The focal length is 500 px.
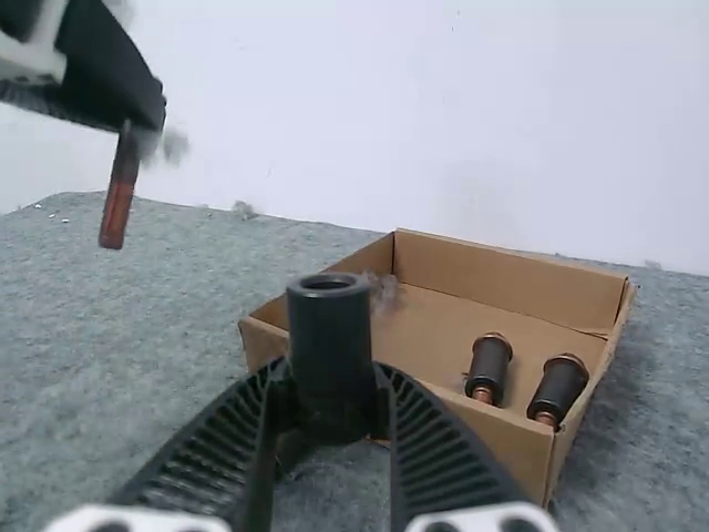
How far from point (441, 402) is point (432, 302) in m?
0.242

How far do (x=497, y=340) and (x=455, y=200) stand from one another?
209 millimetres

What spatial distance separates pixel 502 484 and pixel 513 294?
0.835 feet

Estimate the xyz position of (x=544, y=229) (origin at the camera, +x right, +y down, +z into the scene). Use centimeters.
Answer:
(15.1, -3.1, 41.9)

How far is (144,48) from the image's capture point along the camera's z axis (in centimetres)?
54.6

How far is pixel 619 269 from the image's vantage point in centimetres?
39.2

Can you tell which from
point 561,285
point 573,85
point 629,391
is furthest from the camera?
point 573,85

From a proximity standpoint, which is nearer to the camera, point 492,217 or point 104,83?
point 104,83

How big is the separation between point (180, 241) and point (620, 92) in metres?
0.399

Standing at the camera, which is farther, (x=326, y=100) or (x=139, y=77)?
(x=326, y=100)

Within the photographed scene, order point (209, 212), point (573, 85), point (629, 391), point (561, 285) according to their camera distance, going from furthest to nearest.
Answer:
point (209, 212) → point (573, 85) → point (561, 285) → point (629, 391)

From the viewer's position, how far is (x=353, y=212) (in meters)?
0.500

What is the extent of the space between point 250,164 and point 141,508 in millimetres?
495

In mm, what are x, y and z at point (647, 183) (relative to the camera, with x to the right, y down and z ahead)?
(210, -62, 372)

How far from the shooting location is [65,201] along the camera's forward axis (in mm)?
648

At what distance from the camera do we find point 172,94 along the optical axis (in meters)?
0.552

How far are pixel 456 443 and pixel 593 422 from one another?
0.567 ft

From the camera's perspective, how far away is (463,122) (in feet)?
1.366

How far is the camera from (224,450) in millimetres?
89

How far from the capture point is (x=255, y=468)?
0.285 ft

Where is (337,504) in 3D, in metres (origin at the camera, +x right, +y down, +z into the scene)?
(-0.011, 0.094, 0.198)

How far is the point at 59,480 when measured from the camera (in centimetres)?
21.5

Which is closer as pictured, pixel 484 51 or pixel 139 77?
pixel 139 77
